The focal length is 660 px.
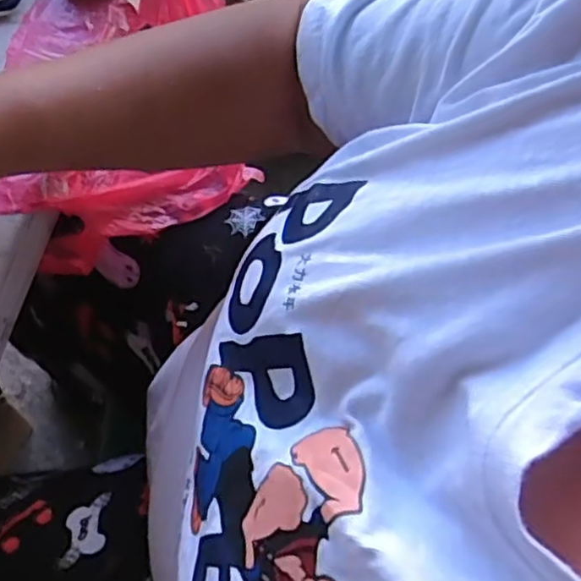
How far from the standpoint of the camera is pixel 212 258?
48.9 cm

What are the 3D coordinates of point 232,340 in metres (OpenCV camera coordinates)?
(-0.026, 0.020, 0.296)

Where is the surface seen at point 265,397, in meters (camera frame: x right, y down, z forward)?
(-0.012, 0.040, 0.271)

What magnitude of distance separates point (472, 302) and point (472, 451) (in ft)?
0.14

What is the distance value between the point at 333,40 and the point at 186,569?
9.31 inches

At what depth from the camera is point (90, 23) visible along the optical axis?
0.41 meters

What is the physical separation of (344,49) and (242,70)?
0.06 metres

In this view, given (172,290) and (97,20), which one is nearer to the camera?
(97,20)

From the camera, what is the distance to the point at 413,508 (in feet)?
0.73

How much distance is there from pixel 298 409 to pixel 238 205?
0.28 meters

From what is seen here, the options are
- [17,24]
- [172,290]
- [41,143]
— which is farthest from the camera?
[172,290]

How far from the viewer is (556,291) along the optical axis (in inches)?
8.17

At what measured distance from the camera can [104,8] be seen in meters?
0.41

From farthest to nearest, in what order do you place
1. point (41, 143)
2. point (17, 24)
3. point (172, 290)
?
1. point (172, 290)
2. point (17, 24)
3. point (41, 143)

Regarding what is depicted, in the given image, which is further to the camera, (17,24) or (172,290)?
(172,290)

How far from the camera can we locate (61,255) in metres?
0.49

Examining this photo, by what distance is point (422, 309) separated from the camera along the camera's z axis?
0.23 m

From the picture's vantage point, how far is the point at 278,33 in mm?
346

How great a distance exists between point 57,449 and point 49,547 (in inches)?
23.93

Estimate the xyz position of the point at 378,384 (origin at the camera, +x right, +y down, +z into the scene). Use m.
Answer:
(0.027, 0.029, 0.237)

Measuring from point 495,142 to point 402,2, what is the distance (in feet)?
0.34

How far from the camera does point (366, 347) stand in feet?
0.79
